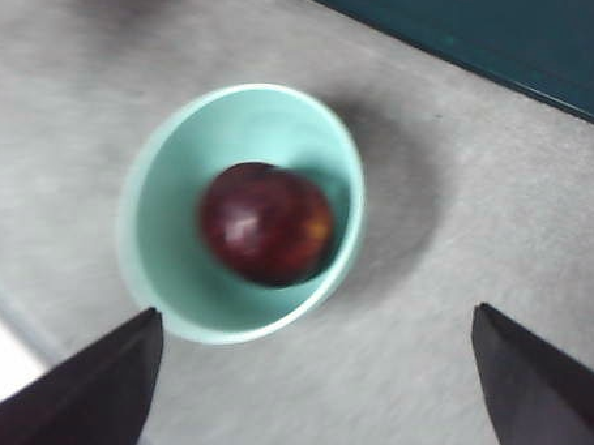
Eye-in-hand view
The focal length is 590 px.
The plum has a width of 2.6 inches.
